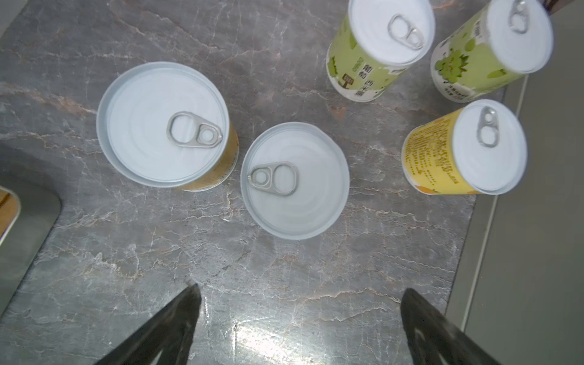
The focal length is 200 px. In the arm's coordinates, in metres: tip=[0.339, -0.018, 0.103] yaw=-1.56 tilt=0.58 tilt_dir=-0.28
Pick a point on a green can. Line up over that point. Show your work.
Green can: at (379, 41)
Where the gripper would land: (276, 247)
Gap right in the picture ≈ 0.074 m
Gap up in the picture ≈ 0.158 m
Picture right, in the arm's axes = (cos(yaw), sin(yaw)) = (cos(-1.56), sin(-1.56)) = (0.011, -1.000)
Picture up, in the arm's axes = (-sin(yaw), cos(yaw)) = (1.000, 0.011)
Move = gap right × picture right + gap up × picture up = 0.074 × (0.011, -1.000) + 0.158 × (1.000, 0.011) = (0.159, -0.072) m
Goal = tip + move = (0.339, -0.018) + (0.159, -0.072) = (0.498, -0.090) m
Length of the move = √(0.159² + (-0.072)²) = 0.175 m
Already lined up (within 0.02 m)? 0.175 ≥ 0.02, so no
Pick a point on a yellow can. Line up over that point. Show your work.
Yellow can: at (163, 126)
Where the gripper would land: (276, 247)
Gap right in the picture ≈ -0.078 m
Gap up in the picture ≈ 0.086 m
Picture right, in the arm's axes = (cos(yaw), sin(yaw)) = (cos(-1.56), sin(-1.56)) = (0.011, -1.000)
Picture up, in the arm's axes = (-sin(yaw), cos(yaw)) = (1.000, 0.011)
Move = gap right × picture right + gap up × picture up = -0.078 × (0.011, -1.000) + 0.086 × (1.000, 0.011) = (0.085, 0.079) m
Goal = tip + move = (0.339, -0.018) + (0.085, 0.079) = (0.424, 0.061) m
Length of the move = √(0.085² + 0.079²) = 0.116 m
Already lined up (within 0.02 m)? 0.116 ≥ 0.02, so no
